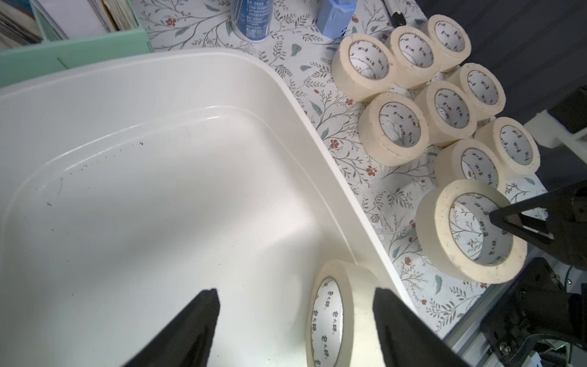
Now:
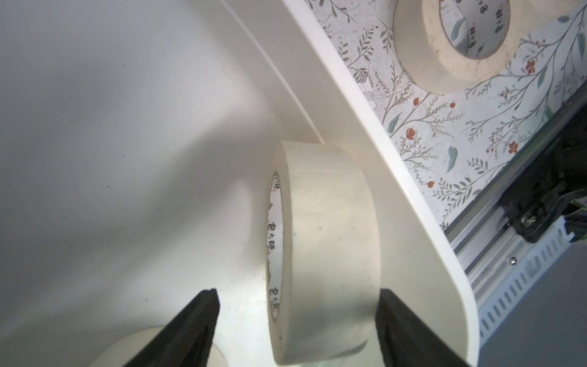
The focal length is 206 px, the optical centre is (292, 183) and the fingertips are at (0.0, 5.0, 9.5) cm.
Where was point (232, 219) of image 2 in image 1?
[286, 302]
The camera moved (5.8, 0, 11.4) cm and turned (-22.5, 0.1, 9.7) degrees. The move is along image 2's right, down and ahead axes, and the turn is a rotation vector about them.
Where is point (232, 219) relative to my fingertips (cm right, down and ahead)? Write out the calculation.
Same point in image 1: (286, 302)
Lens distortion: small
Corrected for the turn = (286, 302) rotated by (22.5, -0.1, -9.7) degrees = (298, 210)
Shift in x = 298 - 232 = 66 px
Pixels from centre = 298 - 292 = 6 px
Depth = (focal length * move right - pixels from centre * move ahead) / shift = (206 * 5.8 - 6 * 11.4) / 66 = (1194.8 - 68.4) / 66 = 1126.4 / 66 = 17.1 cm
Right of the camera ≈ -5.0 cm
Down from the camera ≈ 2.8 cm
Offset = (right, down, depth) - fingertips = (-5.0, 2.8, 17.1) - (0.0, 5.0, 9.5) = (-5.0, -2.2, 7.6) cm
Between the fingers? no
